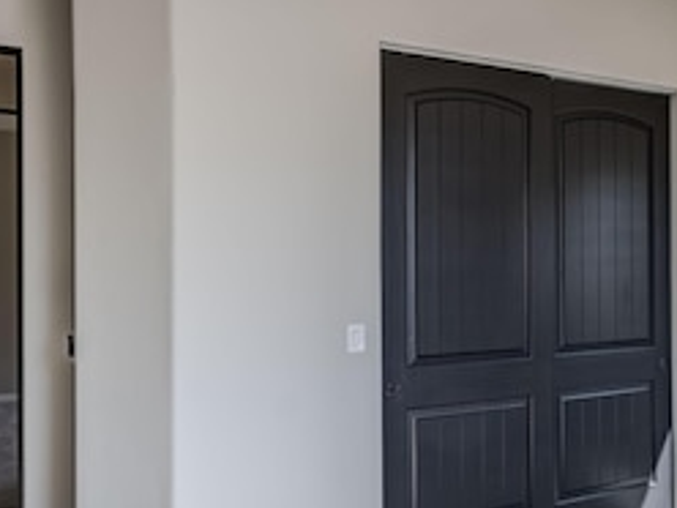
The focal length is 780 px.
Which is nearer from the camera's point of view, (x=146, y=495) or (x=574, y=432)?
(x=146, y=495)

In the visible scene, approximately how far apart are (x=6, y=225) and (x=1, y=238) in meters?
0.15

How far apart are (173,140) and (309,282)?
2.41 ft

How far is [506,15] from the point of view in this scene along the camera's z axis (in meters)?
3.52

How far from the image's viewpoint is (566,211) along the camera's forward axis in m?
3.71

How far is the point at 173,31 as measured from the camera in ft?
9.96

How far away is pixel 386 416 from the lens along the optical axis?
10.9ft

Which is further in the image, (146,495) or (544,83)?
(544,83)

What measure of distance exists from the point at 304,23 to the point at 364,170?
63 centimetres

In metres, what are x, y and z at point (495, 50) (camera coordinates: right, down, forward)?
(0.74, -0.93, 3.50)

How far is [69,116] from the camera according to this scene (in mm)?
3481

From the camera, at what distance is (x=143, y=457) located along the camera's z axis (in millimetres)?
3037

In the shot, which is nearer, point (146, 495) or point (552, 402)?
point (146, 495)

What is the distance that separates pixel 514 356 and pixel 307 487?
3.67 ft

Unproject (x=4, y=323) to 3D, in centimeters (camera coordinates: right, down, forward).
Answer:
(-331, 72, 882)

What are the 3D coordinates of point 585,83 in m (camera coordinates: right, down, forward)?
(1.26, -0.87, 3.77)

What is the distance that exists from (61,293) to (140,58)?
104cm

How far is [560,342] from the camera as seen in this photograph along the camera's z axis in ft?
12.1

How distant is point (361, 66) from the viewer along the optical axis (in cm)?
327

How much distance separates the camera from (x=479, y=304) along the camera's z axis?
3.51m

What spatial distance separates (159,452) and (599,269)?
221 centimetres
